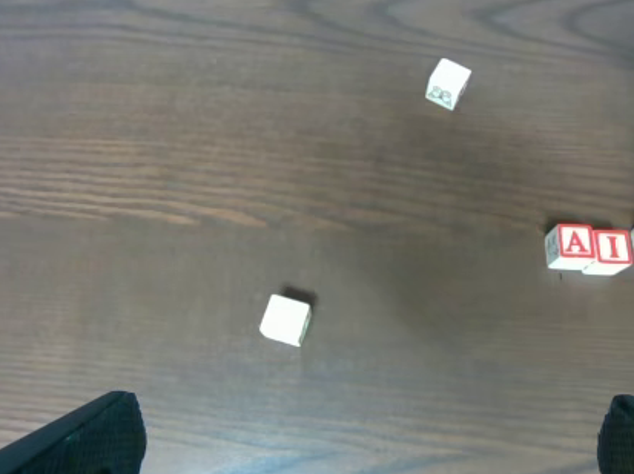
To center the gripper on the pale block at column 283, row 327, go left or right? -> Left
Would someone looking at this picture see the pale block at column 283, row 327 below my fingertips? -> No
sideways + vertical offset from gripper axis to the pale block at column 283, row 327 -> 2.5 in left and 6.0 in down
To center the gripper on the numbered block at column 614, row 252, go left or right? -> Right
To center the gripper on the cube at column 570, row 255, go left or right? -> Right
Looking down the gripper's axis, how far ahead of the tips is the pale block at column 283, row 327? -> Roughly 9.5 in
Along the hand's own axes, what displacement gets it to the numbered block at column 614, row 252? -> 7.9 in right, 4.5 in down and 11.5 in forward
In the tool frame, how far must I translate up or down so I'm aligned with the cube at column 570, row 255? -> 4.5 in down
